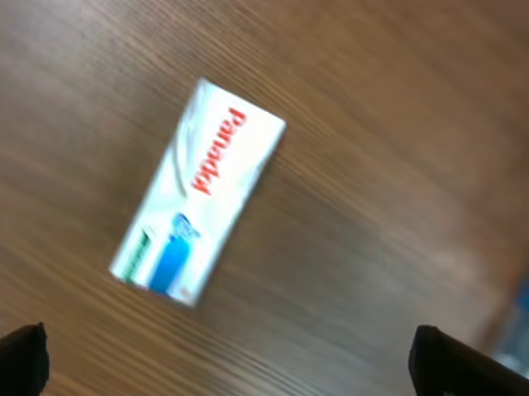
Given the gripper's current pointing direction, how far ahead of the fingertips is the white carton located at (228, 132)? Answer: About 124 mm
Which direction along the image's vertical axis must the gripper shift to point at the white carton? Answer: Up
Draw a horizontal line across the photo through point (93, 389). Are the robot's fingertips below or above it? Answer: Above
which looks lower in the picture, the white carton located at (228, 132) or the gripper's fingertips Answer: The gripper's fingertips
